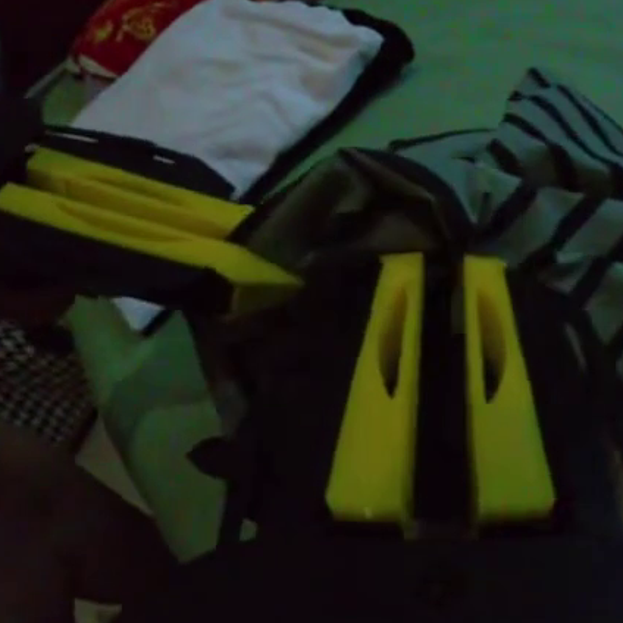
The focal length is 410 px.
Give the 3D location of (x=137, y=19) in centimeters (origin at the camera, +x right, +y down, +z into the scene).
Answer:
(-40.7, -56.5, 71.9)

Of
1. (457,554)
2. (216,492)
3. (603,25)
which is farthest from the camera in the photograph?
(603,25)

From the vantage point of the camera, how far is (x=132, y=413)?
41.2cm

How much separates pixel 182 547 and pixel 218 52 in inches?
21.38

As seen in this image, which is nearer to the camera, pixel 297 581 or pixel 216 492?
pixel 297 581

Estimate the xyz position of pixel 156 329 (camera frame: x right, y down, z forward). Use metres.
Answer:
(-0.168, 0.021, 0.446)

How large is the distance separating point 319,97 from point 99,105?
31.2 cm

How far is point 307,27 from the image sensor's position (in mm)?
458

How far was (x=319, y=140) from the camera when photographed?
1.513 feet

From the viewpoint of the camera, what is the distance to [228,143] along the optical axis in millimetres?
445

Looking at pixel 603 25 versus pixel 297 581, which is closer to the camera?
pixel 297 581

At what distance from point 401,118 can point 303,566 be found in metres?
0.48

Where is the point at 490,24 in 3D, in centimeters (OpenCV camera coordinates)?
(25.3, -46.0, 51.5)

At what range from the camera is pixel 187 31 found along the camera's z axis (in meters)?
0.51

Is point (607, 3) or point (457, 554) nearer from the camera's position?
point (457, 554)

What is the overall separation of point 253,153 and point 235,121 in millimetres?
53

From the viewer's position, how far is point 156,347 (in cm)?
43.5

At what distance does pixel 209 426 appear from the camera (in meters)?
0.36

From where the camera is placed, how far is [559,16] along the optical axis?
1.593 ft

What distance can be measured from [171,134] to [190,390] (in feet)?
0.95

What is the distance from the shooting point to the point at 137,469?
1.246 ft

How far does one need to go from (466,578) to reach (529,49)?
63.6 centimetres

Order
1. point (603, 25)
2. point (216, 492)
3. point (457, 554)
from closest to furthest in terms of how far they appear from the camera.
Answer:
point (457, 554)
point (216, 492)
point (603, 25)
